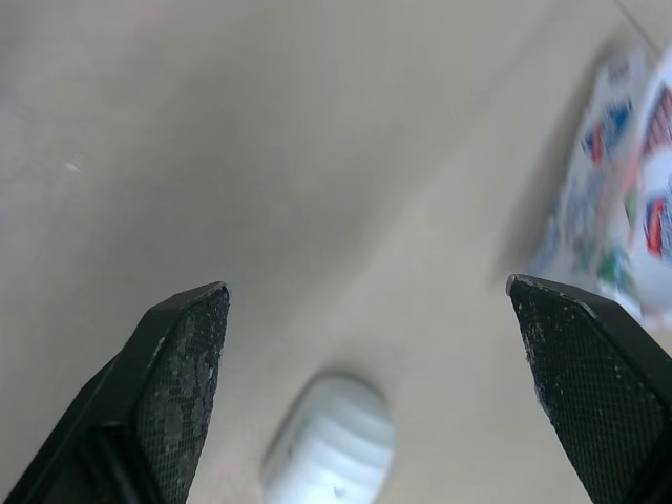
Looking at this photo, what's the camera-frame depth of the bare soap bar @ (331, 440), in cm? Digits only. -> 16.6
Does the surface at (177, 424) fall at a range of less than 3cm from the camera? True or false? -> False.
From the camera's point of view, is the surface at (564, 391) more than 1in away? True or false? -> True.
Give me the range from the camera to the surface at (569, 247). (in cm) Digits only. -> 18.3
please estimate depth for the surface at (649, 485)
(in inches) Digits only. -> 2.3
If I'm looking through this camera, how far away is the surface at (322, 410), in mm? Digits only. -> 178
